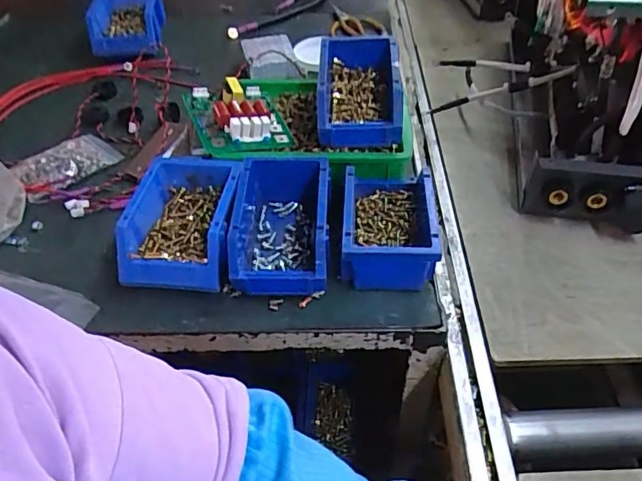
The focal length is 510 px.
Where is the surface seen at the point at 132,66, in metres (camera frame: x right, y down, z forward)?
(-0.314, -0.292, 0.889)

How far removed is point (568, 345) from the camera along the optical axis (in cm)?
52.5

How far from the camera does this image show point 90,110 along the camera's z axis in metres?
0.797

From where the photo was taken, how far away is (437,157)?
2.564 ft

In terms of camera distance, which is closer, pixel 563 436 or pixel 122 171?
pixel 563 436

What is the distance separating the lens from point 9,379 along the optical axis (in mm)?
197

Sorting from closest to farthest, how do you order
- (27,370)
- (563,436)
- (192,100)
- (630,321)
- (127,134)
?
(27,370) < (563,436) < (630,321) < (192,100) < (127,134)

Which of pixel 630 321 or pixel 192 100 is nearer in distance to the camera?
pixel 630 321

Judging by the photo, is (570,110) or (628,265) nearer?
(628,265)

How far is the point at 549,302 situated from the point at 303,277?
28.6 cm

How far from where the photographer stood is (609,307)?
55.1cm

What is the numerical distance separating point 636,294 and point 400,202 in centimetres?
29.4

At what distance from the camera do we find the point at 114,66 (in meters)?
0.897

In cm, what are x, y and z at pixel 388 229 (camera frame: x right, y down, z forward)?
(8.1, -1.3, 59.7)

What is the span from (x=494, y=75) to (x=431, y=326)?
0.507 meters

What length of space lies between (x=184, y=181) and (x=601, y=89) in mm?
538

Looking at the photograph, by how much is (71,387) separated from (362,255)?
326 millimetres

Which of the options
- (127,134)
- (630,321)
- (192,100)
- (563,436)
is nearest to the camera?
(563,436)

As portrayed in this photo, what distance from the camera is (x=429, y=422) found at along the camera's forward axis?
0.896 meters

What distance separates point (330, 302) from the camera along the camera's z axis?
1.822ft

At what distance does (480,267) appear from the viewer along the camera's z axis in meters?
0.604

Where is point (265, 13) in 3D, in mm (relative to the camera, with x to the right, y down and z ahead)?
(-109, -459, 1052)
